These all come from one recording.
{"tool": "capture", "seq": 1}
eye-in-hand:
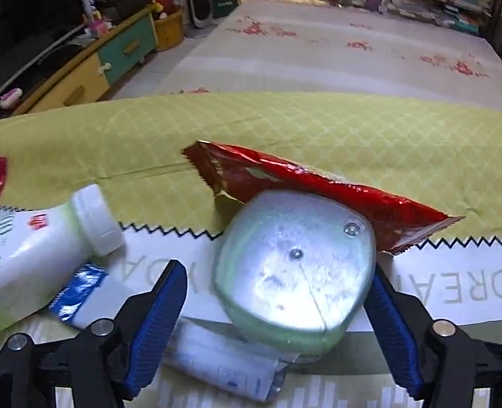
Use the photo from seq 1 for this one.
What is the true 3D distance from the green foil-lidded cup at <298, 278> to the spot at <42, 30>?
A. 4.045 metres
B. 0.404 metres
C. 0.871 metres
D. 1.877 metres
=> D
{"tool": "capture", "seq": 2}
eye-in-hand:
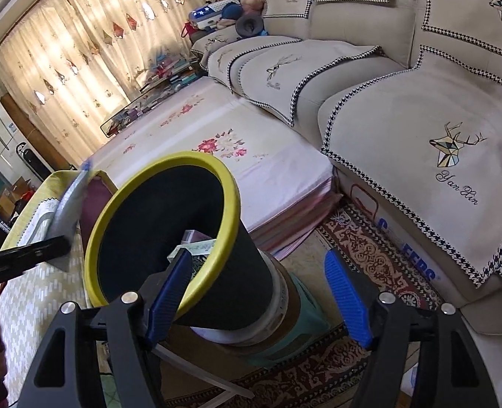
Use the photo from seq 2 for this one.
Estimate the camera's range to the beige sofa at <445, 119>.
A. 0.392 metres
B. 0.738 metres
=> A
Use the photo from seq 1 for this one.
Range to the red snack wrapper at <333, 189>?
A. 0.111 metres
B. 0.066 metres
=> A
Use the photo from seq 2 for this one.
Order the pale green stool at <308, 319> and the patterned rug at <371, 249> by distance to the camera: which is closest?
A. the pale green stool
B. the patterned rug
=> A
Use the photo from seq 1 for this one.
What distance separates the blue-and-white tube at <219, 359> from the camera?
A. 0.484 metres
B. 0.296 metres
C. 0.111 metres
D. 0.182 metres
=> C
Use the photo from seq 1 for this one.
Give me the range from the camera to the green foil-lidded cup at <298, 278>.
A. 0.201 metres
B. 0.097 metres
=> B
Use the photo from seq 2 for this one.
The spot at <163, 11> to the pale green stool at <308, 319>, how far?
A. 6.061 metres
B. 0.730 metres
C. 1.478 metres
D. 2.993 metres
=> D
